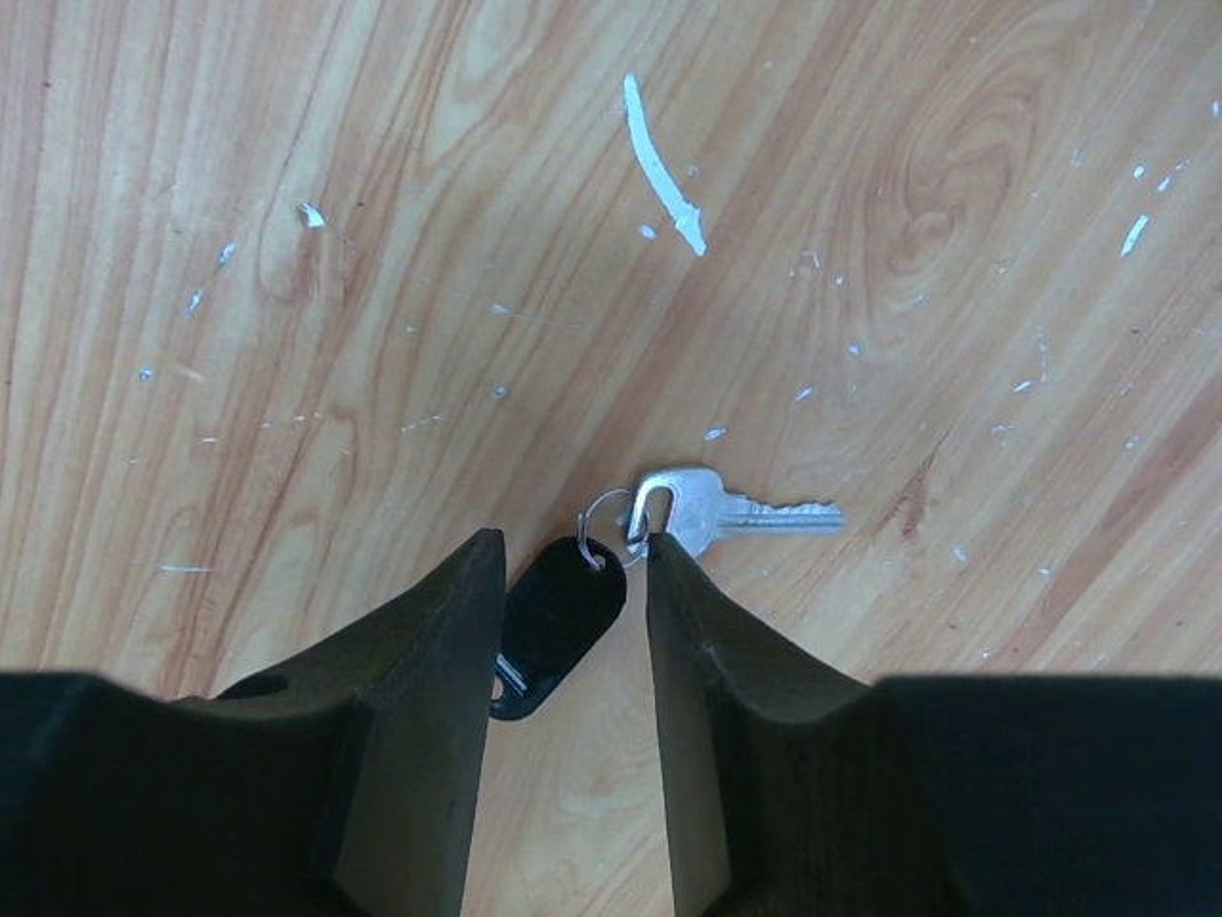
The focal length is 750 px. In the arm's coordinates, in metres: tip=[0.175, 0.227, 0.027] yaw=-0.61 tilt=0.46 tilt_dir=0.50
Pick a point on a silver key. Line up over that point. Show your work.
Silver key: pixel (707, 514)
Spot straight below the gripper: (560, 513)
Offset right in the image ≈ 0.033 m
Offset up in the image ≈ -0.004 m
Image right, in the arm's axes = (cos(yaw), sin(yaw)) = (cos(-0.61), sin(-0.61)) = (0.820, -0.573)
Image up, in the arm's axes = (-sin(yaw), cos(yaw)) = (0.573, 0.820)
Move = offset right × image right + offset up × image up = 0.033 × (0.820, -0.573) + (-0.004) × (0.573, 0.820) = (0.025, -0.022) m
Target = tip + move = (0.175, 0.227) + (0.025, -0.022) = (0.200, 0.205) m
Distance to move = √(0.025² + (-0.022)²) = 0.033 m
Lined up already (within 0.02 m)? 0.033 ≥ 0.02, so no
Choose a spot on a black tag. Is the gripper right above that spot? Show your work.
Black tag: pixel (562, 606)
Spot straight below the gripper: (560, 513)
Offset right in the image ≈ -0.001 m
Offset up in the image ≈ -0.019 m
Image right, in the arm's axes = (cos(yaw), sin(yaw)) = (cos(-0.61), sin(-0.61)) = (0.820, -0.573)
Image up, in the arm's axes = (-sin(yaw), cos(yaw)) = (0.573, 0.820)
Move = offset right × image right + offset up × image up = -0.001 × (0.820, -0.573) + (-0.019) × (0.573, 0.820) = (-0.012, -0.015) m
Target = tip + move = (0.175, 0.227) + (-0.012, -0.015) = (0.163, 0.212) m
Distance to move = √((-0.012)² + (-0.015)²) = 0.019 m
Lined up (within 0.02 m)? 0.019 < 0.02, so yes
